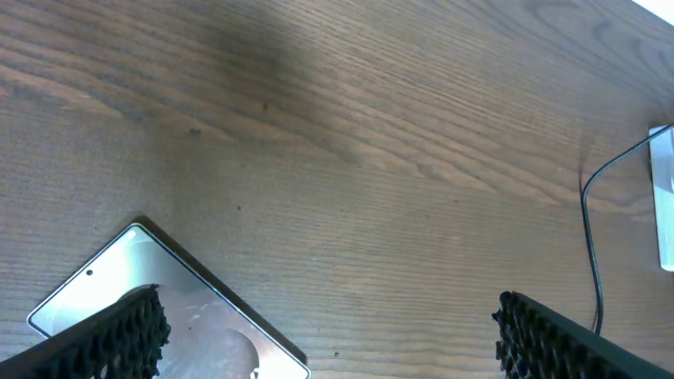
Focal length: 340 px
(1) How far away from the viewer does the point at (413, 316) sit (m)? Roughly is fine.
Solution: Approx. 0.30 metres.
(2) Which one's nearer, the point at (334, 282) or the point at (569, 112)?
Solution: The point at (334, 282).
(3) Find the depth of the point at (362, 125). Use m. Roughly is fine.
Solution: Approx. 0.31 metres.
